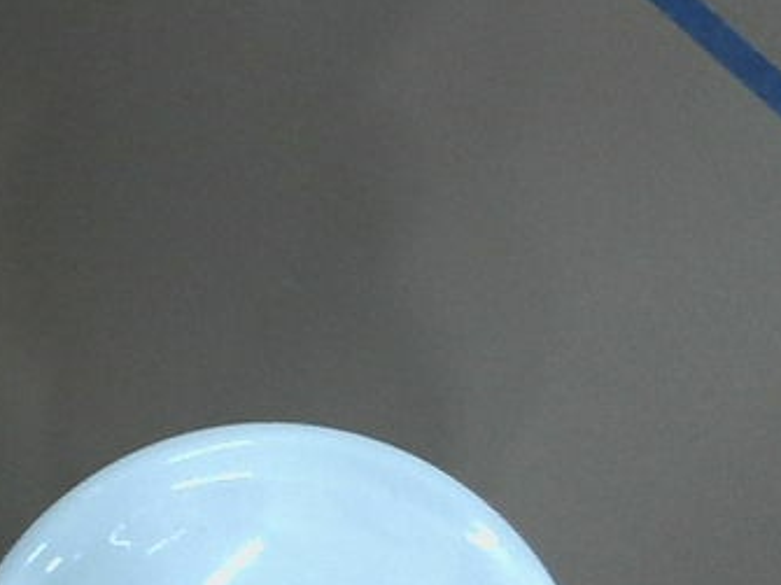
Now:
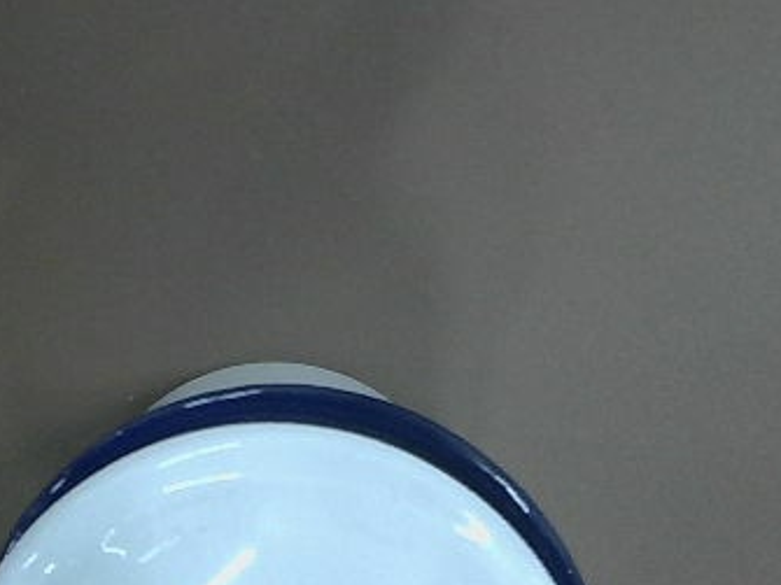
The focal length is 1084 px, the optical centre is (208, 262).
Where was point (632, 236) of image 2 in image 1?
[628, 374]
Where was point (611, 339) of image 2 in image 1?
[606, 466]
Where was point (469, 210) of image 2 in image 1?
[481, 344]
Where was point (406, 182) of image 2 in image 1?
[425, 316]
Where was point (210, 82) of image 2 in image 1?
[251, 217]
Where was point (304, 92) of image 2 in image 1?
[335, 229]
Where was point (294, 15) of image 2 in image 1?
[329, 159]
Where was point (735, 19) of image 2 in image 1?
[726, 183]
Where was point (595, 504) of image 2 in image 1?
out of view
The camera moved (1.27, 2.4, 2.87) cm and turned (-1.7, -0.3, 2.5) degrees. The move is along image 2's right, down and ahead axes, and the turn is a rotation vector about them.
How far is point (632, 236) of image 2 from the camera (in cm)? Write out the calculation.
In image 1: (628, 374)
Lens distortion: small
Without the rotation = (628, 374) rotated by (1.7, 0.3, -2.5) degrees = (637, 323)
Shift in y = 323 - 236 = 87 px
Pixels from centre = 323 - 262 = 61 px
Depth = (focal length * move down - pixels from centre * move ahead) / shift = (1084 * 2.4 - 61 * 2.87) / 87 = (2601.6 - 175.07) / 87 = 2426.53 / 87 = 27.9 cm
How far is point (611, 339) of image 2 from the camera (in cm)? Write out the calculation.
In image 1: (606, 466)
Lens distortion: small
Without the rotation = (606, 466) rotated by (1.7, 0.3, -2.5) degrees = (618, 416)
Shift in y = 416 - 339 = 77 px
Pixels from centre = 416 - 262 = 154 px
Depth = (focal length * move down - pixels from centre * move ahead) / shift = (1084 * 2.4 - 154 * 2.87) / 77 = (2601.6 - 441.98) / 77 = 2159.62 / 77 = 28.0 cm
